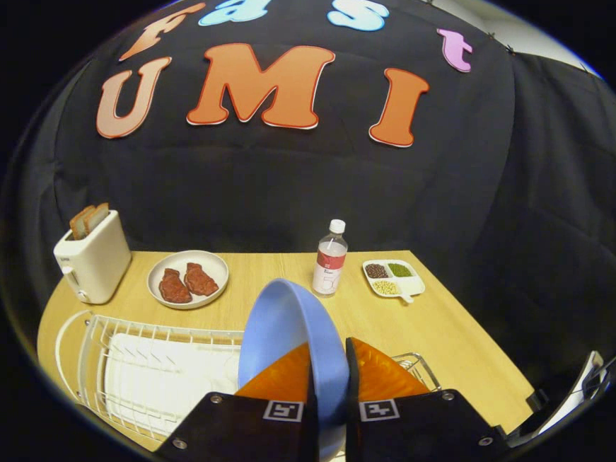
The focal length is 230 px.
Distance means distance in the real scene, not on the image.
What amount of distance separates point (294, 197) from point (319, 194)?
0.070 m

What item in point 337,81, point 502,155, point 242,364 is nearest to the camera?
point 242,364

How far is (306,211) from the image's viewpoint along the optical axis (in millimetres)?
667

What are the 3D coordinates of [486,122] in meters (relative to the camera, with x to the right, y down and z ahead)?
(0.626, -0.475, 0.555)

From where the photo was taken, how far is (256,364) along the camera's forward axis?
206mm

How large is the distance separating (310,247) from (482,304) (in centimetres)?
77.1

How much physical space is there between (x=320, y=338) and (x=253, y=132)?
576 mm

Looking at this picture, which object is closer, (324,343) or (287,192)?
(324,343)

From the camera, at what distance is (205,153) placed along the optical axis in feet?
1.778

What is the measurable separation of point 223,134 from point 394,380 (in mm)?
634

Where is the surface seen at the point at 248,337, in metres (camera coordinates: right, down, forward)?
(-0.068, 0.132, 0.223)

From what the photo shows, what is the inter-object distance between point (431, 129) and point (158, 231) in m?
0.923

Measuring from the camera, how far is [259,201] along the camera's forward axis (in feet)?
2.073

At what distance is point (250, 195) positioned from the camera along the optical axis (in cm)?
62.1

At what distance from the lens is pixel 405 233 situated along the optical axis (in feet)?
2.472

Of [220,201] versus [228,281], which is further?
[220,201]

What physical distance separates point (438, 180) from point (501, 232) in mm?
356

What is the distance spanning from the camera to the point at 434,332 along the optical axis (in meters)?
0.394

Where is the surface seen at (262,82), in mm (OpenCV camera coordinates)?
(-125, -435, 464)

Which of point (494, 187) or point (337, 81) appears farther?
point (494, 187)

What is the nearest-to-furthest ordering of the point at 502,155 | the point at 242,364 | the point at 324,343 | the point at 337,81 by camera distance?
1. the point at 324,343
2. the point at 242,364
3. the point at 337,81
4. the point at 502,155

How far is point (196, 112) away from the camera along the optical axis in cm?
47.8

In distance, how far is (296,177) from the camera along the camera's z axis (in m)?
0.614
